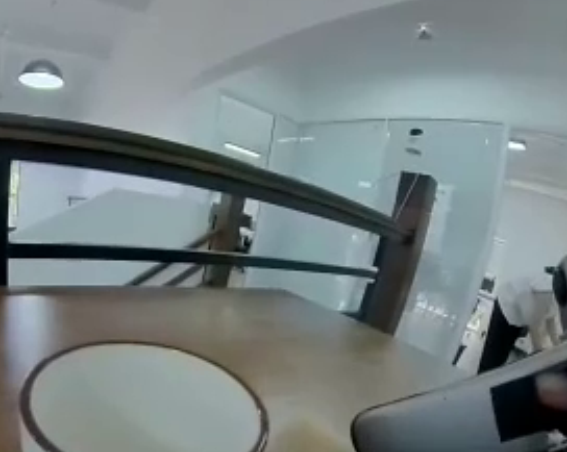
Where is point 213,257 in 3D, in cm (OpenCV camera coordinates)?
(-16.5, 7.3, 77.3)

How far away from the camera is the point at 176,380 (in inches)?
3.92

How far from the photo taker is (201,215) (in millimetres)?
2605

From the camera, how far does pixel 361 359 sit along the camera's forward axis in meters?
0.46

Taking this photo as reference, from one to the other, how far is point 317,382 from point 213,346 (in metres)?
0.13

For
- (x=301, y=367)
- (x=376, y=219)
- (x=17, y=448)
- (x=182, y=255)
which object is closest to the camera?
(x=17, y=448)

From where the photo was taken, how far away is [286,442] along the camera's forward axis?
21.0 centimetres

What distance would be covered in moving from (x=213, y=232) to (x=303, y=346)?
7.390 ft

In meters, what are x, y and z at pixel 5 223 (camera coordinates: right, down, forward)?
(-0.444, -0.036, 0.396)

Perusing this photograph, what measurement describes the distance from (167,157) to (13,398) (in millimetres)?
541

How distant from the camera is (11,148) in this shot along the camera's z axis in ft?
1.30

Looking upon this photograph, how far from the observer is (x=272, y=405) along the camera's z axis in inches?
10.15

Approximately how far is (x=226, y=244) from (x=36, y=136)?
2.19 metres

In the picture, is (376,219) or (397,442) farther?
(376,219)

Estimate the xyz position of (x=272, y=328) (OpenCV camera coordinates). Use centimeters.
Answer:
(-1.2, 15.3, 48.3)

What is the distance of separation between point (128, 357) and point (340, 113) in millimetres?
4451

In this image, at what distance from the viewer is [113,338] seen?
0.29m

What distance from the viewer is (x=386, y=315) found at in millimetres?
1587

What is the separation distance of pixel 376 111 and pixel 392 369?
156.32 inches

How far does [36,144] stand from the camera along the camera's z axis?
0.43 metres

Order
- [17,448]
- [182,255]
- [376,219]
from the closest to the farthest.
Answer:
[17,448] → [182,255] → [376,219]

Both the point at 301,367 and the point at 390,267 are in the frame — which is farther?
the point at 390,267
